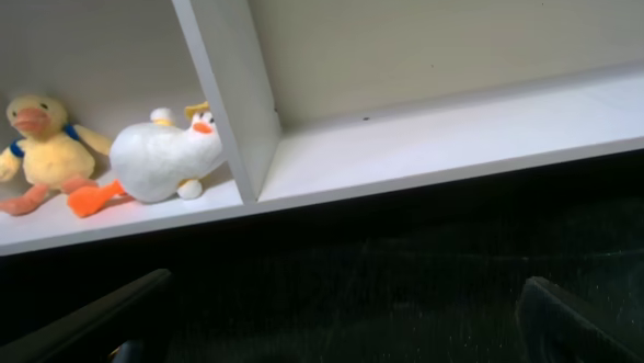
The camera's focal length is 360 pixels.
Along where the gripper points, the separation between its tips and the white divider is twenty-two centimetres.
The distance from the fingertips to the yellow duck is forty-four centimetres.
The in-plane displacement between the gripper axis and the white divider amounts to eleven centimetres left and zero centimetres up.
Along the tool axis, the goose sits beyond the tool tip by twenty-one centimetres.
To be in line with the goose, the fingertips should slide seventeen centimetres left.
